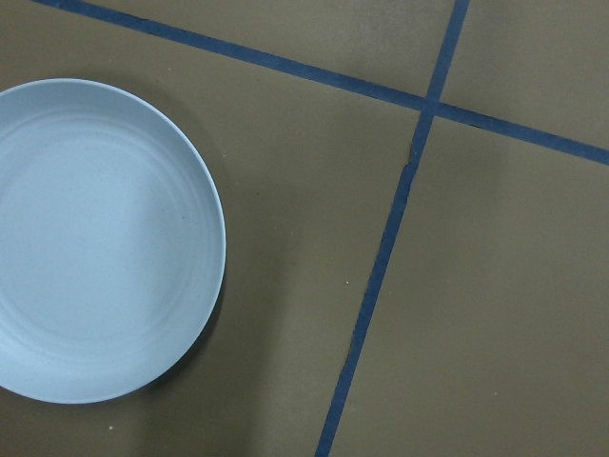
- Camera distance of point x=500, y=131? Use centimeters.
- Around 31.9 cm.
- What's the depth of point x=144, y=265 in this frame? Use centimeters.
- Roughly 32.7 cm from the viewpoint.
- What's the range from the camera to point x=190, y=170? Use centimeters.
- I'd say 31.3 cm.
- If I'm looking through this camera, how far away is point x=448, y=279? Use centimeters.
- Looks like 32.5 cm.
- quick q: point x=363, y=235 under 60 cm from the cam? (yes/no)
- Yes.
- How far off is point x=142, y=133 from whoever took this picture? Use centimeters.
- Point x=142, y=133 sits about 31.6 cm away.
